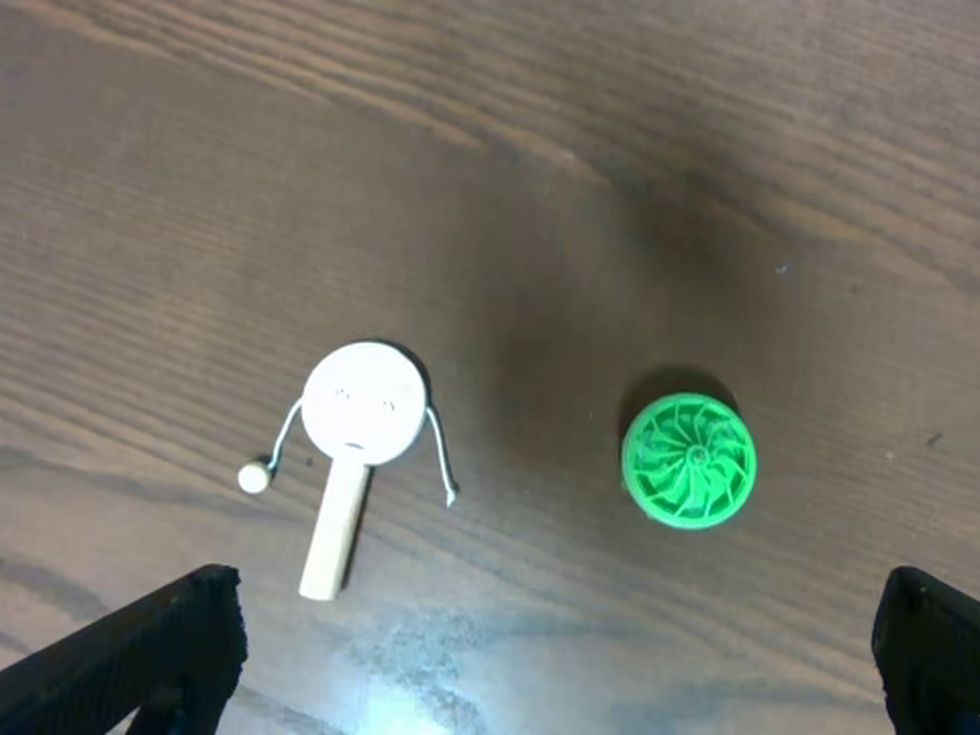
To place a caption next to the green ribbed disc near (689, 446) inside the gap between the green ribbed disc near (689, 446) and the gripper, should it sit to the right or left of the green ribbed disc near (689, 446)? Left.
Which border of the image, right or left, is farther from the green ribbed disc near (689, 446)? Left.
